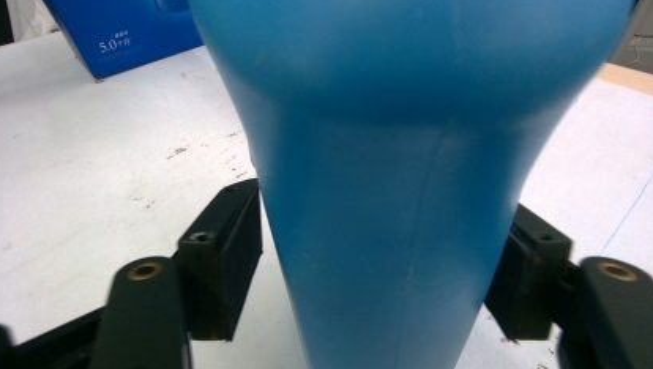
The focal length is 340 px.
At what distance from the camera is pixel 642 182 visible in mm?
224

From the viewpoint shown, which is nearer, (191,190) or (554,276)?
(554,276)

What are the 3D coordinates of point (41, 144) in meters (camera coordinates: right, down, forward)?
(-0.249, -0.035, 0.296)

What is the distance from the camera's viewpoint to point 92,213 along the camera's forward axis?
0.233m

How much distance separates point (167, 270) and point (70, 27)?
39.3cm

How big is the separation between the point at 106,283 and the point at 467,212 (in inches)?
8.23

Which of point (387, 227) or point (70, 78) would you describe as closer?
point (387, 227)

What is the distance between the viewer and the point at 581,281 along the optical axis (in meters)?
0.063

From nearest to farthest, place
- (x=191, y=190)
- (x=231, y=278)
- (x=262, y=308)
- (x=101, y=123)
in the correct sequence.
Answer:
(x=231, y=278) → (x=262, y=308) → (x=191, y=190) → (x=101, y=123)

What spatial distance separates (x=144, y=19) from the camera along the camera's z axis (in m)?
0.374

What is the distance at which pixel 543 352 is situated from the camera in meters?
0.154

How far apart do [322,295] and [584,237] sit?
19.7 centimetres

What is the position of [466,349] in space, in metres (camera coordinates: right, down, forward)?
(0.064, 0.076, 0.157)

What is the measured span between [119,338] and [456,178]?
0.054 meters

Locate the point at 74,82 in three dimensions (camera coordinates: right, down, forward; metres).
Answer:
(-0.282, -0.114, 0.379)

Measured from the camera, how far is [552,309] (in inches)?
2.79

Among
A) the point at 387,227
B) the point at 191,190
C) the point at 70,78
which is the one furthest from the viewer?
the point at 70,78

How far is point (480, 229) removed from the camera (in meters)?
0.056

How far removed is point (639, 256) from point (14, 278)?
1.157 feet

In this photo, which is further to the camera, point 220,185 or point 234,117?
point 234,117

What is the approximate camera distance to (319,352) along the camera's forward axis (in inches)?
3.36

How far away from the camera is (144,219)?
0.225m

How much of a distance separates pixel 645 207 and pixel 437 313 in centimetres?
22.4
